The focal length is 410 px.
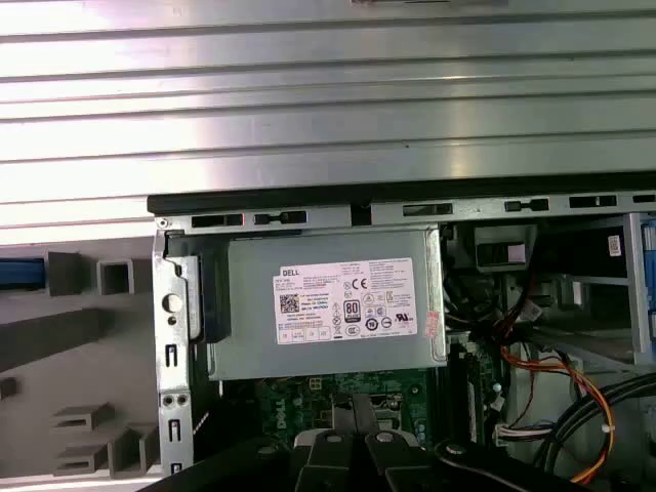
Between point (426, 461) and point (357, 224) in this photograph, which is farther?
point (357, 224)

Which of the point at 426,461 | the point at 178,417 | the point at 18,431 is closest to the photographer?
the point at 426,461

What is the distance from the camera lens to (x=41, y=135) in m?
0.380

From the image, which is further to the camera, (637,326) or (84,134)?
(84,134)

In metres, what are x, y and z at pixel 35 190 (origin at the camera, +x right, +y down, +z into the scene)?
(-0.276, -0.057, 0.378)

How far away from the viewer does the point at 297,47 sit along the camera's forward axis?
1.274 feet

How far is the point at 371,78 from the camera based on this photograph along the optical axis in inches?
15.32

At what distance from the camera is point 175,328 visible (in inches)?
8.08

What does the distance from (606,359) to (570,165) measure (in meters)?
0.217

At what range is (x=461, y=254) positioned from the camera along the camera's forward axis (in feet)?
1.231

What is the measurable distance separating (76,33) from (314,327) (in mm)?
378

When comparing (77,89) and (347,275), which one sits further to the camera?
(77,89)

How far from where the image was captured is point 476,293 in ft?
1.226

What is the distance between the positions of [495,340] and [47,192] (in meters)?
0.426

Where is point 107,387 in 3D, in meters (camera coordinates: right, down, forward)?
(-0.202, 0.125, 0.367)

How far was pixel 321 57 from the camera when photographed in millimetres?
389

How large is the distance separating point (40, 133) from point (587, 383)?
51.5cm

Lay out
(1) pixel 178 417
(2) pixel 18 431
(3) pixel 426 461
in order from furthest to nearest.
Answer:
(2) pixel 18 431 > (1) pixel 178 417 > (3) pixel 426 461

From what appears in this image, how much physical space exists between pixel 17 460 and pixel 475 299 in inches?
17.24

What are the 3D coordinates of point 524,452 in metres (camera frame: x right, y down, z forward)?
(0.166, 0.170, 0.339)

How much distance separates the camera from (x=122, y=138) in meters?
0.381

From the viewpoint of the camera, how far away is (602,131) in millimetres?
392

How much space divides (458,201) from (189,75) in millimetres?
299
